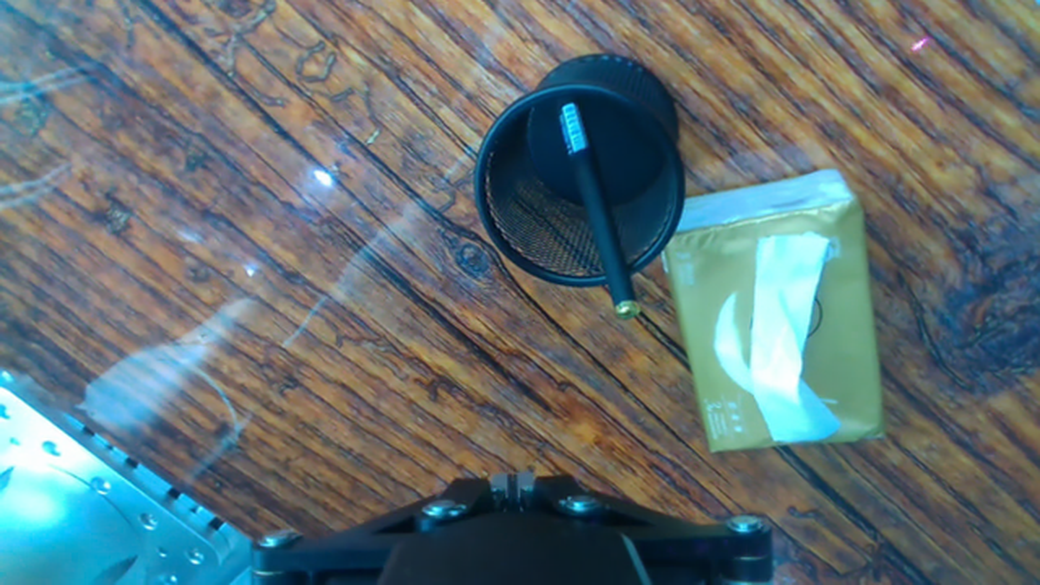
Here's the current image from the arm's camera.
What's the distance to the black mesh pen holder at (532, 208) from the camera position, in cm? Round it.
42 centimetres or so.
